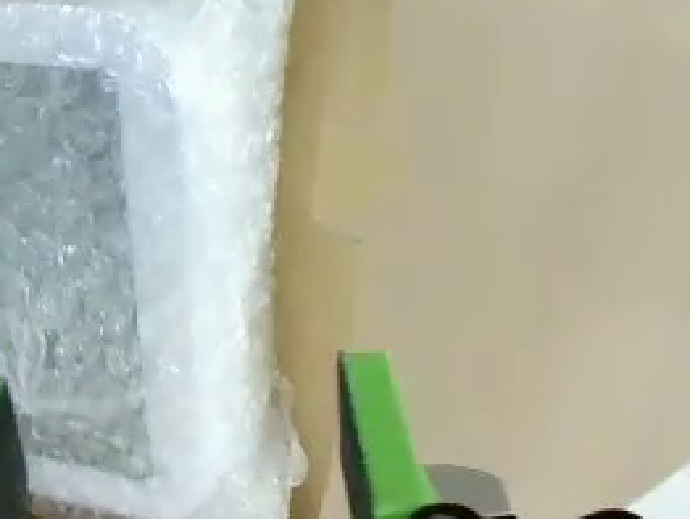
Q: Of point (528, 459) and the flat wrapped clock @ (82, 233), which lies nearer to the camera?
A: The flat wrapped clock @ (82, 233) is in front.
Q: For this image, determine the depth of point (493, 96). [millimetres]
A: Approximately 360 millimetres.
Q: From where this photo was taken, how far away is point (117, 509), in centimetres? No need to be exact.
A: Somewhere near 23 centimetres.
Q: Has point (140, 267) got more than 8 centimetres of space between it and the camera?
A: Yep
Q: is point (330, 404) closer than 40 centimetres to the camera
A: Yep
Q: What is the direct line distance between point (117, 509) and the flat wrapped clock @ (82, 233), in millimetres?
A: About 84 millimetres.
